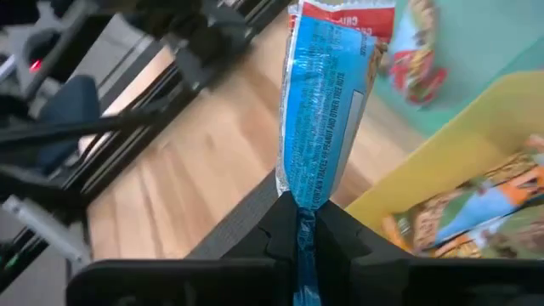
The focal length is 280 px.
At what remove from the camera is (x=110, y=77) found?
232.0 centimetres

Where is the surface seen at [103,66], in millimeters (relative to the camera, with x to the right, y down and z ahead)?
(-1443, -749, 2323)

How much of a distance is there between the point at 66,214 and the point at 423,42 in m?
0.564

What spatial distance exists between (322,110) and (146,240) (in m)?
0.383

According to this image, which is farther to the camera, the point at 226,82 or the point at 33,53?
the point at 33,53

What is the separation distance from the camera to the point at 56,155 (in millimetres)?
1348

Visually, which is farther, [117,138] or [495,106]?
[117,138]

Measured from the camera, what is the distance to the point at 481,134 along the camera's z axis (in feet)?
0.672

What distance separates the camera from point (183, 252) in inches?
13.58

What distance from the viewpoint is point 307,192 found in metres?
0.087

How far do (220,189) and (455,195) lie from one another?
0.816 ft

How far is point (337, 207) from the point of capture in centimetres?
8.8

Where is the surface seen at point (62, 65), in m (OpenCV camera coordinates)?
(-0.528, -0.225, 0.684)

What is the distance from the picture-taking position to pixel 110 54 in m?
2.336

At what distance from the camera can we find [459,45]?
0.850 feet

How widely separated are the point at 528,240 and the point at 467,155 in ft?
0.217
